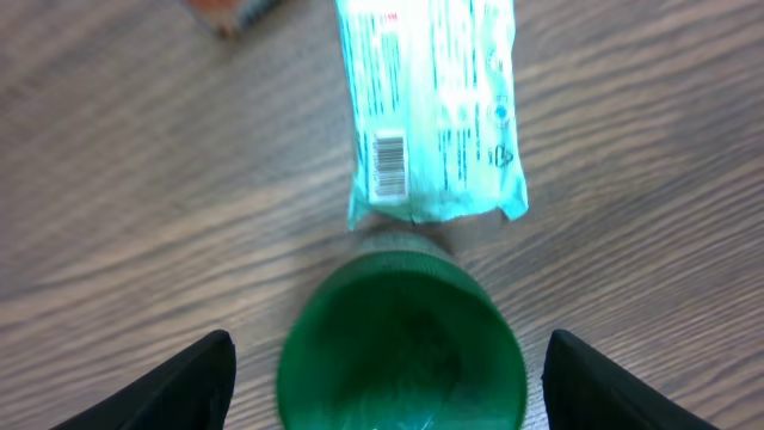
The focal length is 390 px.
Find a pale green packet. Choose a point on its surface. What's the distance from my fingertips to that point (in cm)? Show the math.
Where the fingertips would meet: pixel (379, 354), depth ≈ 9.5 cm
Pale green packet: pixel (427, 47), depth ≈ 15.1 cm
Forward = object depth - fingertip depth = 15.1 - 9.5 = 5.6 cm
Right of the fingertips ≈ 1.9 cm
Down from the fingertips ≈ -10.0 cm
Distance = √(forward² + right² + down²) = √(5.6² + 1.9² + (-10.0)²) = 11.6 cm
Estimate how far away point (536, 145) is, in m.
0.176
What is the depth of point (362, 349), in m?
0.101
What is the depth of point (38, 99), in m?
0.179
